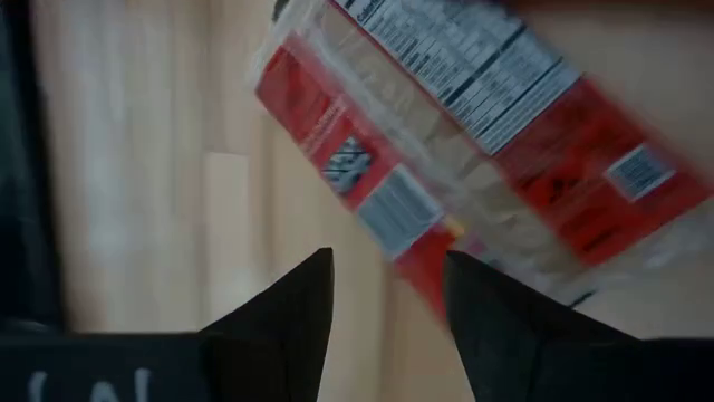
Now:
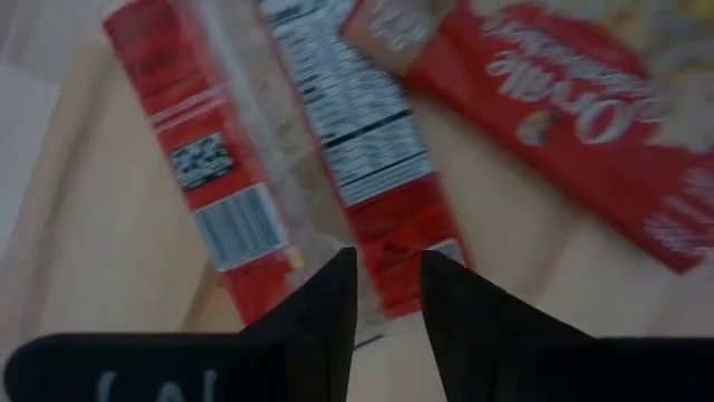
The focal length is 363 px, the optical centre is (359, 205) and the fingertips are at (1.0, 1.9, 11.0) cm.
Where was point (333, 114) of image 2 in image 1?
[442, 70]
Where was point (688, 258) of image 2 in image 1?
out of view
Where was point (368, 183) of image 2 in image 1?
[506, 123]
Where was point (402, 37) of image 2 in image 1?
out of view
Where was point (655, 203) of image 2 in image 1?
out of view
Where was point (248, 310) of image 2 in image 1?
[431, 291]
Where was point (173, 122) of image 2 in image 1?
[318, 142]
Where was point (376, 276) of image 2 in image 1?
[554, 222]
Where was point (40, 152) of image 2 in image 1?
[249, 205]
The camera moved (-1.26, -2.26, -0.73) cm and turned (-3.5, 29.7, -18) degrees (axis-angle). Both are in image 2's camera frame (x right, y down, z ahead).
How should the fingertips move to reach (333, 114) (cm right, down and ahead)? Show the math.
Same point in image 1: (442, 70)
Lens distortion: small
With the camera's turn undone = (442, 70) rotated by (3.5, -29.7, 18) degrees = (295, 49)
Shift in y = 49 - 114 = -65 px
Pixels from centre = 49 - 205 = -156 px
Depth = (focal length · move down - pixels from centre · move ahead) / shift = (363 · (-2.26) - (-156) · (-0.73)) / (-65) = (-820.38 - 113.88) / (-65) = -934.26 / (-65) = 14.4 cm
Right of the camera = (x - centre x) · depth / focal length = (333 - 359) · 14.4 / 363 = -1.0 cm
Down from the camera = (y - centre y) · depth / focal length = (114 - 205) · 14.4 / 363 = -3.6 cm
Offset = (right, down, depth) - fingertips = (-1.0, -3.6, 14.4) - (1.0, 1.9, 11.0) = (-2.0, -5.5, 3.4) cm
Would the fingertips close on that exact spot? no
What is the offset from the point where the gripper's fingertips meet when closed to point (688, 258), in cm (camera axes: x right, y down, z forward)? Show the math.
Same point in image 1: out of view, so can't triangulate
Depth by eye ≈ 13.4 cm
Right of the camera ≈ 12.3 cm
Down from the camera ≈ 2.0 cm
Offset = (right, down, depth) - fingertips = (12.3, 2.0, 13.4) - (1.0, 1.9, 11.0) = (11.3, 0.1, 2.4) cm
Would the fingertips close on that exact spot? no
